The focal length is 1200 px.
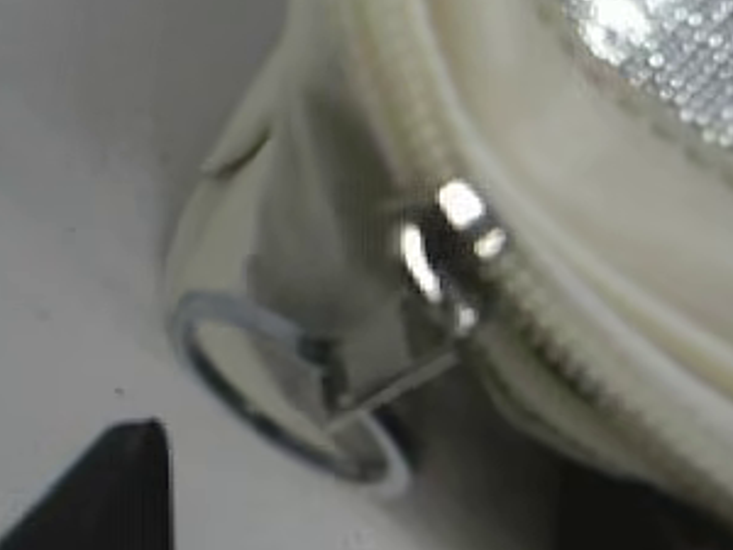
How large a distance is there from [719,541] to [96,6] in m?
0.175

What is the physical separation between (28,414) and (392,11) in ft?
0.489

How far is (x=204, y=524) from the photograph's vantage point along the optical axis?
0.715 ft

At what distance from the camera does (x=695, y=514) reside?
0.303 ft

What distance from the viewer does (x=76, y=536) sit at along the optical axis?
0.307 feet

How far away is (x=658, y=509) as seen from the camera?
9.8cm

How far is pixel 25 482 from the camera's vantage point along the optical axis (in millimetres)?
212

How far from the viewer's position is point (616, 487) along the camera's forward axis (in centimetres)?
10.1

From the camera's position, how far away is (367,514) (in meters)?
0.226

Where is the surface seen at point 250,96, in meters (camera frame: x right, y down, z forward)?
(-0.023, -0.035, 0.234)

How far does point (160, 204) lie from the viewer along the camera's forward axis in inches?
8.95

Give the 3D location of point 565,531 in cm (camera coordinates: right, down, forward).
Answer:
(1.8, 2.4, 11.4)

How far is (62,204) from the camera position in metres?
0.223

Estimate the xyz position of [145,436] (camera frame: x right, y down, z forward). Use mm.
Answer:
(-20, 15, 112)
